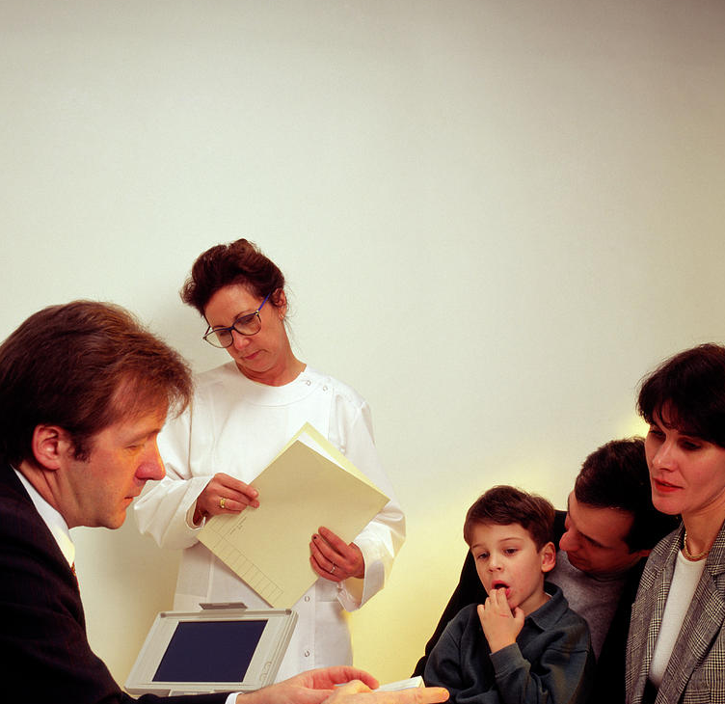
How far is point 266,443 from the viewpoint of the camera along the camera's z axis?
2.93 metres

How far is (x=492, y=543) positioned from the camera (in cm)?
248

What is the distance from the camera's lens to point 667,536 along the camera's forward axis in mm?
2173

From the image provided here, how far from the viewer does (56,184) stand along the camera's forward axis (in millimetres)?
3475

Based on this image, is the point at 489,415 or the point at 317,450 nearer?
the point at 317,450

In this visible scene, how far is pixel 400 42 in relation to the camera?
377 centimetres

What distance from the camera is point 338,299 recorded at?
3613mm

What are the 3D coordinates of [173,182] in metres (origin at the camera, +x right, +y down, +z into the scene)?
(-0.71, -0.64, 3.55)

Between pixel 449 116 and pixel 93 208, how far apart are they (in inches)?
56.4

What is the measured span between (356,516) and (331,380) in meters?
0.70

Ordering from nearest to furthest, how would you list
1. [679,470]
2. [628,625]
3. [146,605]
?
1. [679,470]
2. [628,625]
3. [146,605]

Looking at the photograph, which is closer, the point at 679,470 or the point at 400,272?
the point at 679,470

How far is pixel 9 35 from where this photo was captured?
11.5 ft

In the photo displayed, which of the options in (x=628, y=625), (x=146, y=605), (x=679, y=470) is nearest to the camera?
(x=679, y=470)

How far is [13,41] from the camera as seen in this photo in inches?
138

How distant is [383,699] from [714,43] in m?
3.42

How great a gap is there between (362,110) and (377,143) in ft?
0.46

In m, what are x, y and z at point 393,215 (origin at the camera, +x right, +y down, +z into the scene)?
(0.12, -0.54, 3.69)

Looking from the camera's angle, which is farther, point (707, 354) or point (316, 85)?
point (316, 85)

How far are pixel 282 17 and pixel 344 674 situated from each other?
2.77 m

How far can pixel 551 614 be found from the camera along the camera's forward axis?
91.4 inches

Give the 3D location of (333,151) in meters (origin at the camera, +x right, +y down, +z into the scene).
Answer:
(-0.11, -0.78, 3.68)

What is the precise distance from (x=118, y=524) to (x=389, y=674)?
2296 millimetres
